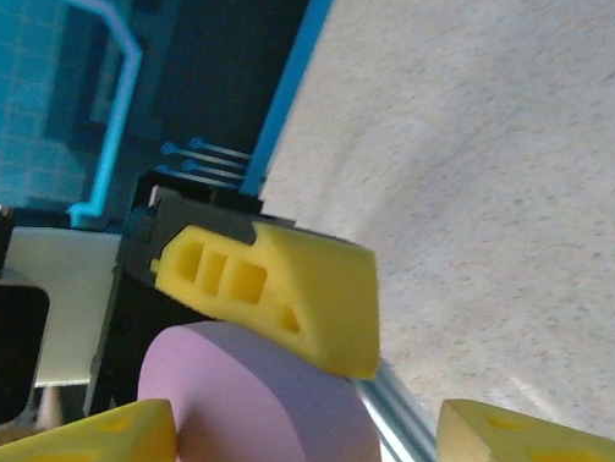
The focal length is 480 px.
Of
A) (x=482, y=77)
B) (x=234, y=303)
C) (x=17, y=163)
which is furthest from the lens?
(x=17, y=163)

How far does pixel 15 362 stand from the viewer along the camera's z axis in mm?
126

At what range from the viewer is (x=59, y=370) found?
15.2cm

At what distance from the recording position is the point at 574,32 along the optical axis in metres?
0.36

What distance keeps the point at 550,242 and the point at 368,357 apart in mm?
301

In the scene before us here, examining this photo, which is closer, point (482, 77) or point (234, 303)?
point (234, 303)

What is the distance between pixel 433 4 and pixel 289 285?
474mm

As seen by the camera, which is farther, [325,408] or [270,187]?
[270,187]

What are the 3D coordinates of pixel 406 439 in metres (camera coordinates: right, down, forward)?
(0.090, 0.190, 0.431)

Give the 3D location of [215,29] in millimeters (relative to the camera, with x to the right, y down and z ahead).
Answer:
(-129, -281, 673)

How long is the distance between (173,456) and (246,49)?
2.268 feet

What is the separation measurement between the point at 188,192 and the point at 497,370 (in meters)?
0.31

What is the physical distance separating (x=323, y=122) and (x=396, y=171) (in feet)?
0.53

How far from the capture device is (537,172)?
0.37 meters

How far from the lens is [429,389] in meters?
0.42

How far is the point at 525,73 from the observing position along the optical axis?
1.285 feet

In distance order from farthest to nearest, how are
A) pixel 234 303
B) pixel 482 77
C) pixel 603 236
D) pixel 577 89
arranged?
pixel 482 77, pixel 577 89, pixel 603 236, pixel 234 303

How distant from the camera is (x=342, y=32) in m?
0.61

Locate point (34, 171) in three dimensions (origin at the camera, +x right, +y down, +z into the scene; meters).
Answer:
(-0.378, -0.082, 0.655)

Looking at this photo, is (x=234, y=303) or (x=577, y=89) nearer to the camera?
(x=234, y=303)

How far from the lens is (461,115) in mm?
437

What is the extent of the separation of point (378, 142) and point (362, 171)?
3.7cm

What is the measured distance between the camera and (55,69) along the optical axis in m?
0.61
